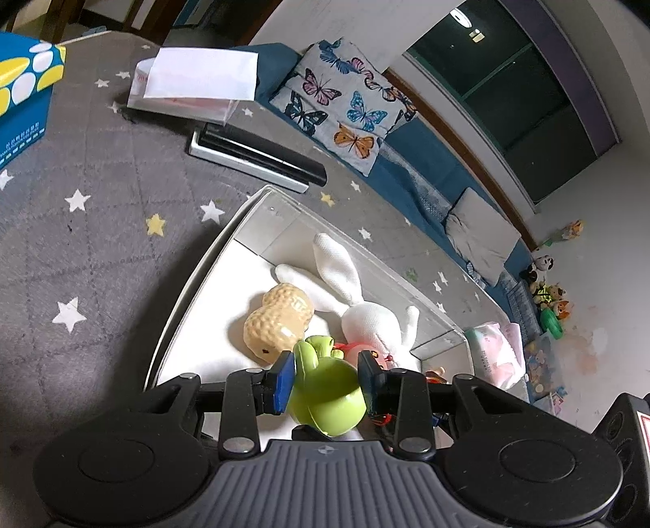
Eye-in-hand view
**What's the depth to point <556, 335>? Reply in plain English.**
In this image, the depth of point <556, 335> is roughly 5.7 feet.

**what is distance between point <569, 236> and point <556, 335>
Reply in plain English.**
The direct distance between point <569, 236> and point <556, 335> works out to 3.1 feet.

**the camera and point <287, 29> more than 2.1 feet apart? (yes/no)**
yes

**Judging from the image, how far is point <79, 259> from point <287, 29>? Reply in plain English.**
The straight-line distance between point <79, 259> and point <287, 29> is 6.2 feet.

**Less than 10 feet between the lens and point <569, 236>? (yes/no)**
yes

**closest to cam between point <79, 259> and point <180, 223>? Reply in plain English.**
Depth-wise, of point <79, 259> and point <180, 223>, the nearer is point <79, 259>.

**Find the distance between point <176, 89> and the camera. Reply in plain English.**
In this image, the depth of point <176, 89> is roughly 0.8 feet.

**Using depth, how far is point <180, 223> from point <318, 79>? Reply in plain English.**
The 3D distance between point <180, 223> and point <318, 79> comes to 4.5 feet.

